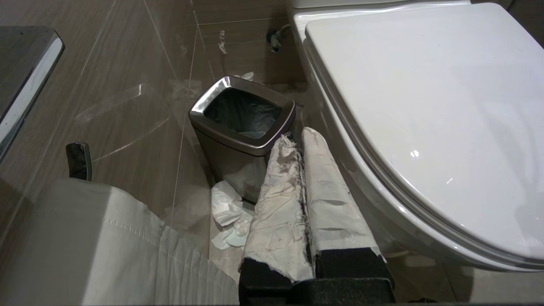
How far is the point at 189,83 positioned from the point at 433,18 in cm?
56.8

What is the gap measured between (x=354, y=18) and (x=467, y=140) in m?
0.317

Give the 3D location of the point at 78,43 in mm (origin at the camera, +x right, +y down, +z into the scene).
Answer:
(-208, -118, 303)

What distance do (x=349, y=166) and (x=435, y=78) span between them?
200mm

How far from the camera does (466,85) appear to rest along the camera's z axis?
0.443m

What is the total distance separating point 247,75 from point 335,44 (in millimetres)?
614

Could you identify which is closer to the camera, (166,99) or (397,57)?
(397,57)

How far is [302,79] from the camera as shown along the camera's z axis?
3.638ft

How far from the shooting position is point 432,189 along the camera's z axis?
0.353 m

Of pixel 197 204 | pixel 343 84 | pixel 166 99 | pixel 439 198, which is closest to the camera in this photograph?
pixel 439 198

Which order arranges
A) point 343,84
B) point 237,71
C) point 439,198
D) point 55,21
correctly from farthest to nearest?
point 237,71
point 343,84
point 439,198
point 55,21

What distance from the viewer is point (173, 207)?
0.540 m

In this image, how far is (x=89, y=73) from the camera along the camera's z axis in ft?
1.043

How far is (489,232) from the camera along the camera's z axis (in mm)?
325

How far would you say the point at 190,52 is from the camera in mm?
782

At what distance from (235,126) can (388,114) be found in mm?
452

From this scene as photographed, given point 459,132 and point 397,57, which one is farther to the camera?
point 397,57

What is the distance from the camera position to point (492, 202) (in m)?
0.342

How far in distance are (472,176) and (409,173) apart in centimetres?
8.0

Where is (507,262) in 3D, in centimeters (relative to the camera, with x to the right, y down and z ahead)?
(27.6, 12.9, 33.0)

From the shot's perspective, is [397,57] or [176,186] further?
[176,186]

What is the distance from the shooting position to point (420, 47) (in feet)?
1.636

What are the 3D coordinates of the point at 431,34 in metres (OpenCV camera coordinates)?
(0.290, -0.215, 0.517)
